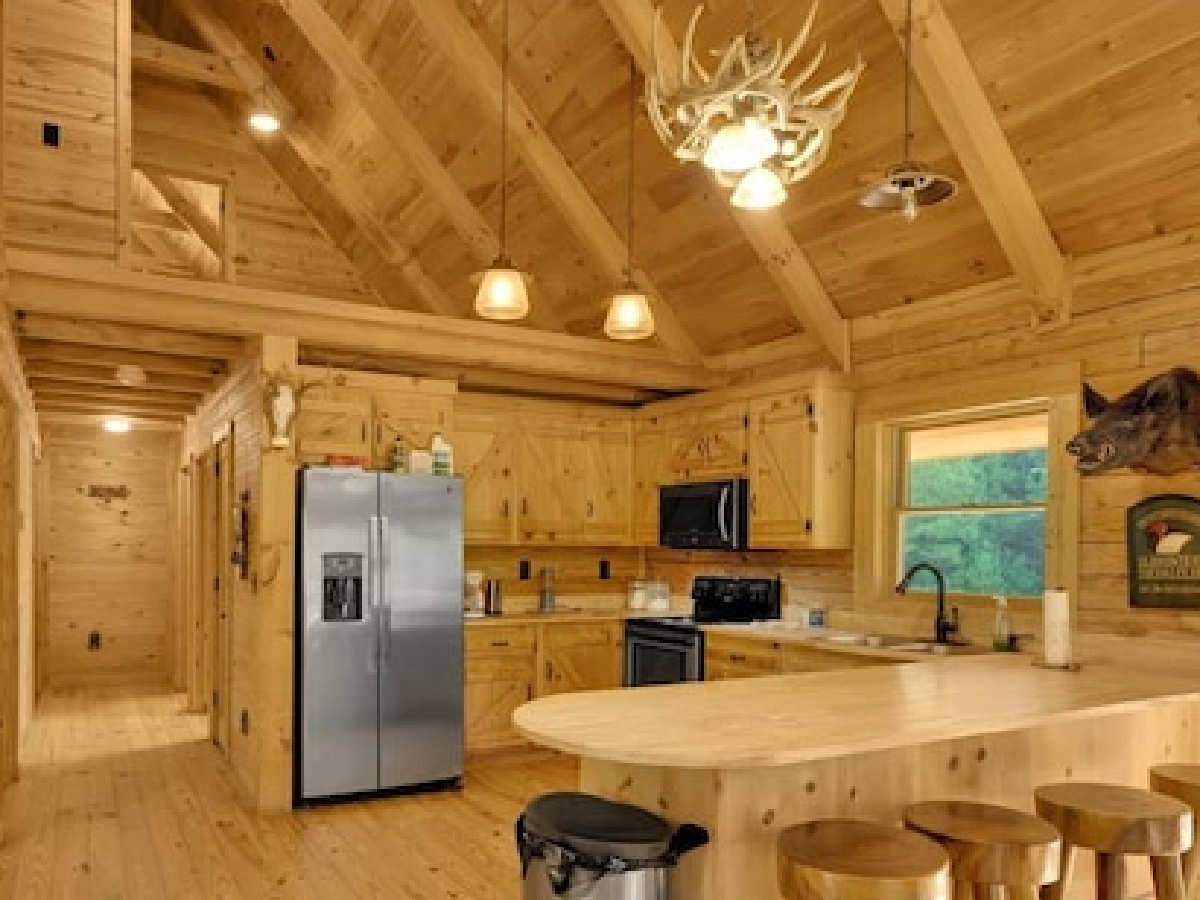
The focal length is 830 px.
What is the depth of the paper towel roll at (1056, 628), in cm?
307.2
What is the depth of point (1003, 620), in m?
3.811
